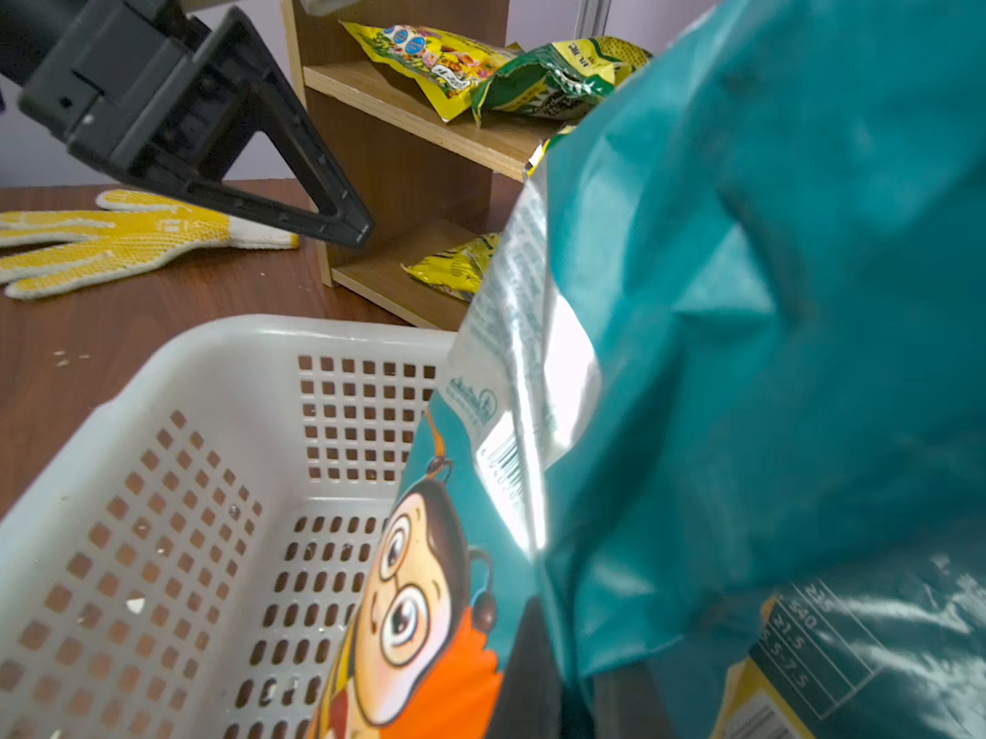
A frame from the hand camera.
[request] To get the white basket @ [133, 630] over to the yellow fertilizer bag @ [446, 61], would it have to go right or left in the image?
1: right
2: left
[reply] 1: right
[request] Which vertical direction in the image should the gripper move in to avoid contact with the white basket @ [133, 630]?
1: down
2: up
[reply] 2: up
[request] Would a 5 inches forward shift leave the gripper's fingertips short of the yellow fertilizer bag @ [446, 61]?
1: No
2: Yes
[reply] 2: Yes
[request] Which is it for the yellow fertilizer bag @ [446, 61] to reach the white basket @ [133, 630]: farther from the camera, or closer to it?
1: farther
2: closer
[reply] 2: closer
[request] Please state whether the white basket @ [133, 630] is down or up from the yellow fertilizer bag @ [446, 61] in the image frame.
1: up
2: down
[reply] 2: down
